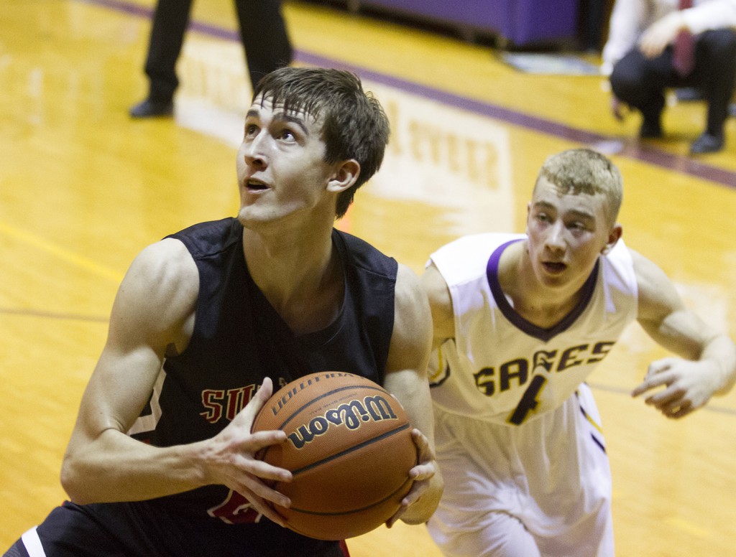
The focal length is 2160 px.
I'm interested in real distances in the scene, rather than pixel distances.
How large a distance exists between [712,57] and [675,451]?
795 centimetres

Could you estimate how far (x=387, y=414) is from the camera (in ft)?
15.4

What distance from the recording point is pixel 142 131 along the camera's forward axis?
50.8 feet

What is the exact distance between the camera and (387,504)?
4.63 metres

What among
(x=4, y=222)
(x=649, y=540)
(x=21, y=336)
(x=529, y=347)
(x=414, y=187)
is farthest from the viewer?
(x=414, y=187)

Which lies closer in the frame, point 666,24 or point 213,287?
point 213,287

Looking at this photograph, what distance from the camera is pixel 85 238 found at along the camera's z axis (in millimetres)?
11742

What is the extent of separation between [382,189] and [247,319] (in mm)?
8959

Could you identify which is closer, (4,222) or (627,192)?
(4,222)

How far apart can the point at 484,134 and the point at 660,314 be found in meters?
10.0

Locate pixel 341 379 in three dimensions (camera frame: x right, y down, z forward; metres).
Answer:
(-0.06, 0.22, 4.74)

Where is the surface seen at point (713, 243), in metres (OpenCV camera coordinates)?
(2.05, -0.21, 12.82)

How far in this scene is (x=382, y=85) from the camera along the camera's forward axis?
1861 cm

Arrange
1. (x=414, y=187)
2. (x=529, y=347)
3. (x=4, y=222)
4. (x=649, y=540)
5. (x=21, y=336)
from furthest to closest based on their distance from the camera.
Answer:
1. (x=414, y=187)
2. (x=4, y=222)
3. (x=21, y=336)
4. (x=649, y=540)
5. (x=529, y=347)

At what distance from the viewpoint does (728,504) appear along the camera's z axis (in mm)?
7918

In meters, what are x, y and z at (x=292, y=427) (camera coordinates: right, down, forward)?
(-0.16, 0.31, 4.49)

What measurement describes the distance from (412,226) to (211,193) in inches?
54.4

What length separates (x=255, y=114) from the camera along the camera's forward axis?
5.05m

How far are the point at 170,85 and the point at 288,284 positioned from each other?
11.1 meters

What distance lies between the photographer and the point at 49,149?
14422 mm

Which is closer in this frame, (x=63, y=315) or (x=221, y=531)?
(x=221, y=531)

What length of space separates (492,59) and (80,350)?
12.4m

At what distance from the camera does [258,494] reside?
4223 millimetres
